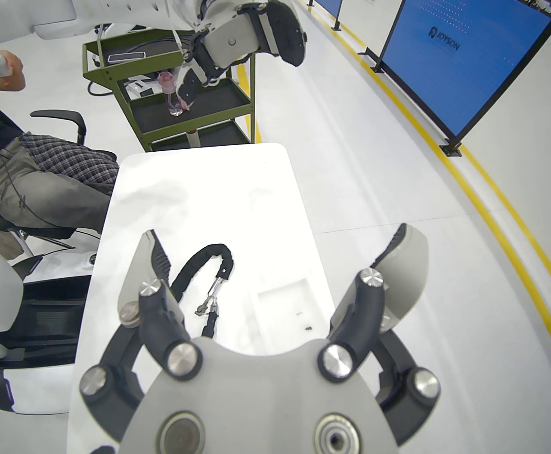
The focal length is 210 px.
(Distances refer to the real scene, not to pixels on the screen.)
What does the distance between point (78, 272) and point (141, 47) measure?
105.8 cm

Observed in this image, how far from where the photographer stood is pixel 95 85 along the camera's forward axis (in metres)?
1.946

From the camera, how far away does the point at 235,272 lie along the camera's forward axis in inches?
21.00

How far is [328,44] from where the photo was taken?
8.935ft

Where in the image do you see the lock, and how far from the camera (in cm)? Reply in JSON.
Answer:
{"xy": [202, 258], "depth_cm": 53.5}

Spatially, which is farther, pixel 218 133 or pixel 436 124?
pixel 436 124

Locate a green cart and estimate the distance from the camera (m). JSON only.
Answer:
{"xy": [221, 105], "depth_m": 1.167}

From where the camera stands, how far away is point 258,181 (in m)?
0.687

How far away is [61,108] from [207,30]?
2.514 meters

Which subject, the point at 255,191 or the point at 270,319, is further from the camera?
the point at 255,191

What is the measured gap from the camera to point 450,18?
1.494 meters

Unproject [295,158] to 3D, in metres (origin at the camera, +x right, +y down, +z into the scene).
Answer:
(0.204, -0.453, 1.579)

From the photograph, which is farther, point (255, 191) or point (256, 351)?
point (255, 191)

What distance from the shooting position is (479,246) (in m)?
1.303

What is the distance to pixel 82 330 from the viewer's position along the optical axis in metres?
0.443

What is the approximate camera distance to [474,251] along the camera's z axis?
1284 mm

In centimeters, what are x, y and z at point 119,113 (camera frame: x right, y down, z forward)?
(-131.3, -91.4, 175.1)

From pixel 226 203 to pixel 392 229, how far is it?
1.176 metres

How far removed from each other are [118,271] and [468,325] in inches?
65.36

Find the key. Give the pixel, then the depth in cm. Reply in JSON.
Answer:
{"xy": [202, 308], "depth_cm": 48.0}
